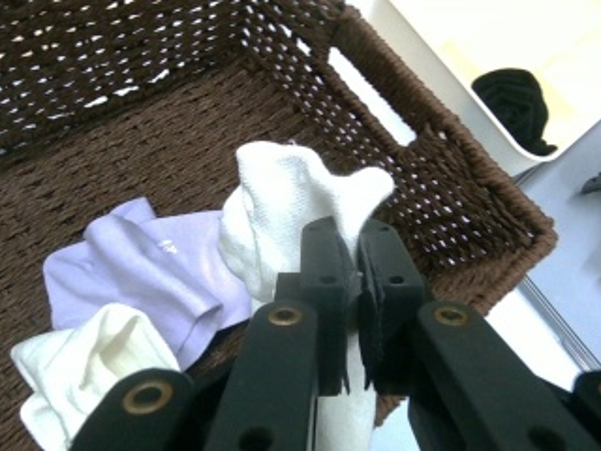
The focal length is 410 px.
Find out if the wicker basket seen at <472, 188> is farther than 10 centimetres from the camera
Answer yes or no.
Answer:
yes
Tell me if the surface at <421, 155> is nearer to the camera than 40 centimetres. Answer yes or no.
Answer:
yes
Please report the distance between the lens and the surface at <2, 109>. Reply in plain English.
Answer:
From the viewpoint of this photo, the surface at <2, 109> is 25.0 centimetres away.
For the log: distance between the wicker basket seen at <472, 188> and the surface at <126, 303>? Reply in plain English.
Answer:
The wicker basket seen at <472, 188> and the surface at <126, 303> sit about 21.2 centimetres from each other.
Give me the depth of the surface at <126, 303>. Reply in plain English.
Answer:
Looking through the camera, the surface at <126, 303> is about 24.0 centimetres away.
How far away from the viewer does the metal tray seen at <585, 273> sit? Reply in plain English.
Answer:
The metal tray seen at <585, 273> has a depth from the camera of 35.7 centimetres.
